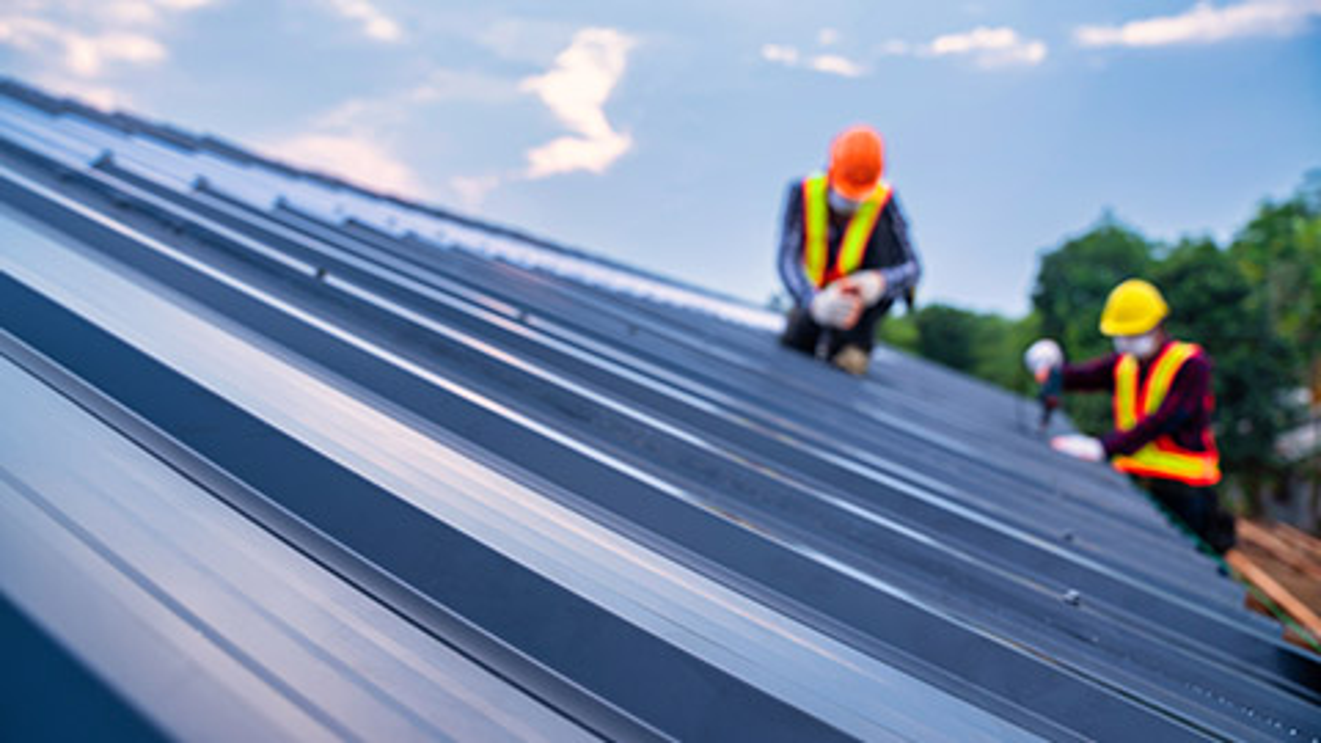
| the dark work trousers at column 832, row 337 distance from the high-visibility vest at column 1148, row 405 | 4.2 ft. |
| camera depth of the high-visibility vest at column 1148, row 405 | 12.0 ft. |
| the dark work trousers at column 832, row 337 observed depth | 11.6 ft. |
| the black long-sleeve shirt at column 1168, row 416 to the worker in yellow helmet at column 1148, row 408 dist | 0.6 ft. |
